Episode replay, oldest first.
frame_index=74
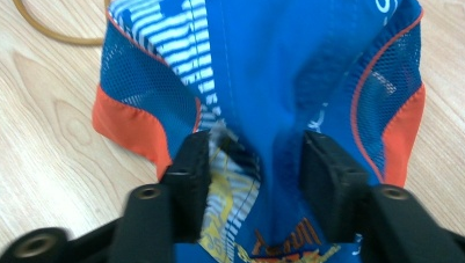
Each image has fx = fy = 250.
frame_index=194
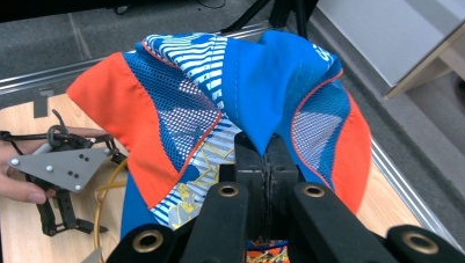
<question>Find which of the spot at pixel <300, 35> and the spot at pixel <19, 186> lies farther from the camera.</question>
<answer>The spot at pixel <300, 35> is more distant.</answer>
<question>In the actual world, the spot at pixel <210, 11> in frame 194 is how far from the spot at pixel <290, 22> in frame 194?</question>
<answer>Somewhere around 53.4 centimetres.</answer>
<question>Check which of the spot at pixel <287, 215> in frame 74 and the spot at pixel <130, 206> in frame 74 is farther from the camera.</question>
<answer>The spot at pixel <287, 215> in frame 74 is further away.</answer>
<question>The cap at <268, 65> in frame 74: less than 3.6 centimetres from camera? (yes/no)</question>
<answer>No.</answer>
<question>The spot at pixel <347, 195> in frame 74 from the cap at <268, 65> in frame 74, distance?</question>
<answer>They're about 4.7 centimetres apart.</answer>
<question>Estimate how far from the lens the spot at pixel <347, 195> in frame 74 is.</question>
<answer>Looks like 6.6 centimetres.</answer>
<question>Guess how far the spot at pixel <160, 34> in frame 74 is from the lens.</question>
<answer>It's about 8.8 centimetres away.</answer>
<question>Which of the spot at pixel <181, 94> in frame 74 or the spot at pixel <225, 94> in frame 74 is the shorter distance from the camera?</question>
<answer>The spot at pixel <225, 94> in frame 74, I think.</answer>
